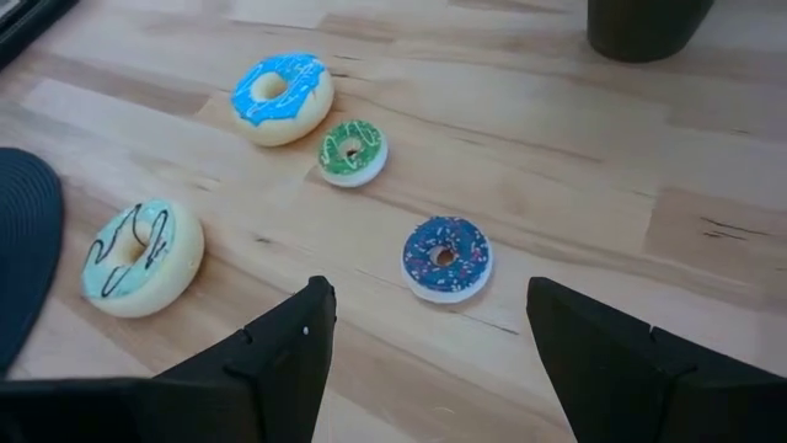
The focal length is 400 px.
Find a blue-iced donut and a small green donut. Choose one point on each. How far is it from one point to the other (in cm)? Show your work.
Blue-iced donut: at (283, 96), depth ≈ 29.6 cm
Small green donut: at (353, 151), depth ≈ 26.7 cm
Offset across the image ≈ 7.2 cm
Depth offset = 29.6 - 26.7 = 2.9 cm
Straight-line distance = sqrt(offset across the image^2 + depth offset^2) = sqrt(7.2^2 + 2.9^2) = 7.8 cm
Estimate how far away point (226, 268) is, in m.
0.27
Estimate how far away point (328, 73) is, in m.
0.31
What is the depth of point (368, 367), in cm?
21.1
